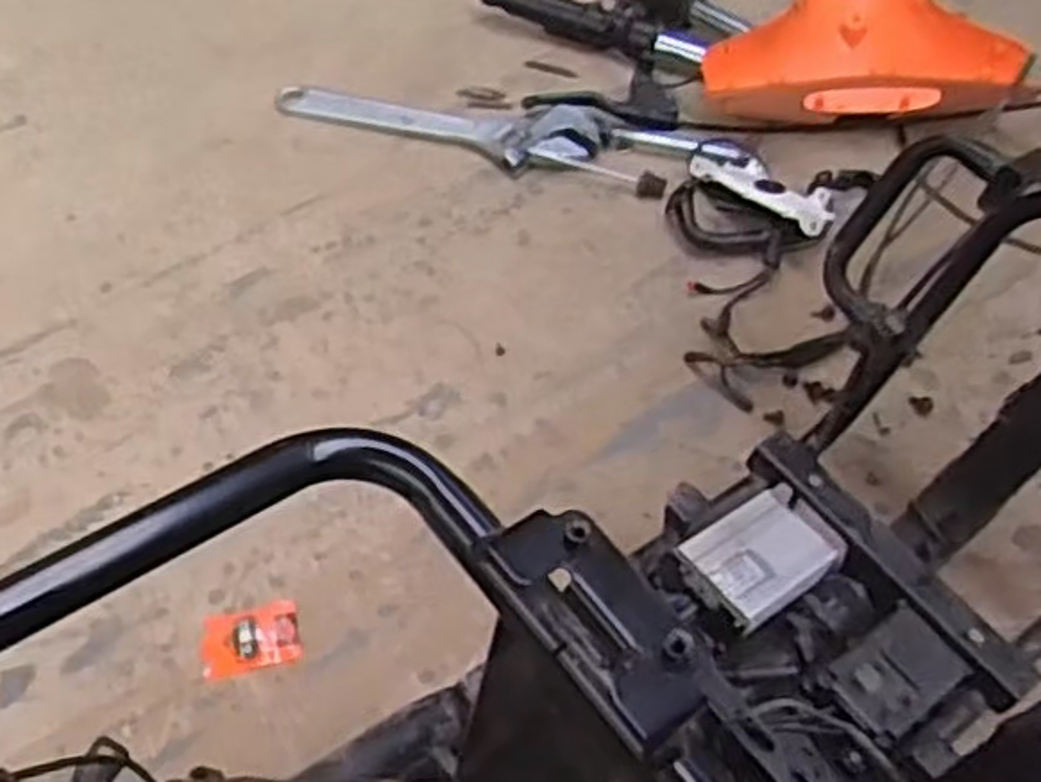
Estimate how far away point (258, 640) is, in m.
0.855
